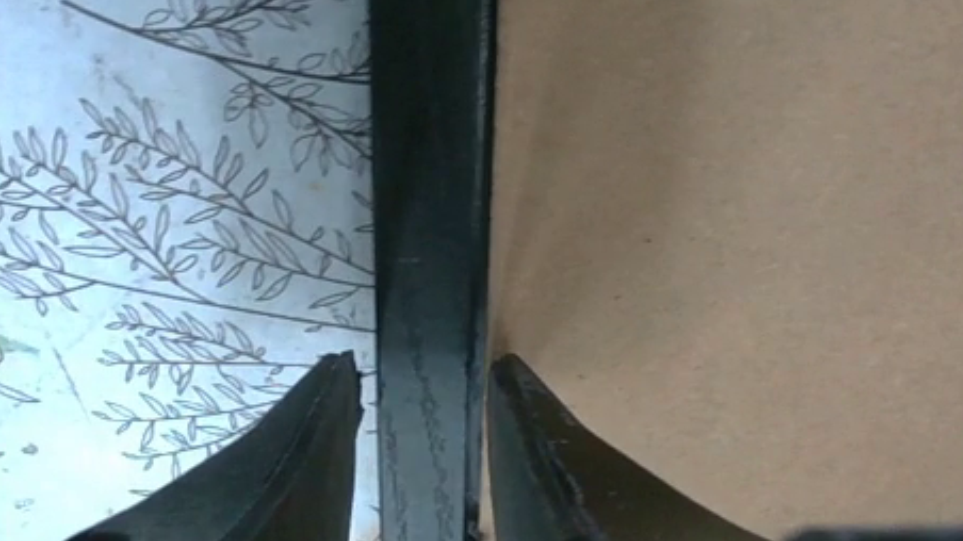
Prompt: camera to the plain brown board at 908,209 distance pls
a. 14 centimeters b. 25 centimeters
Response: a

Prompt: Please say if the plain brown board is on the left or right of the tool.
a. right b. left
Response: a

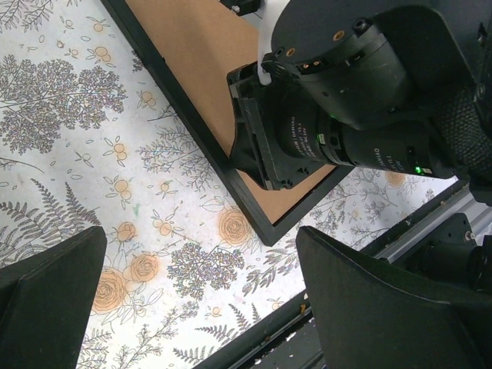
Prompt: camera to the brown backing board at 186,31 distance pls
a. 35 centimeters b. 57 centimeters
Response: a

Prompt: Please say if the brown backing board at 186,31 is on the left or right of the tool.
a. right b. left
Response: b

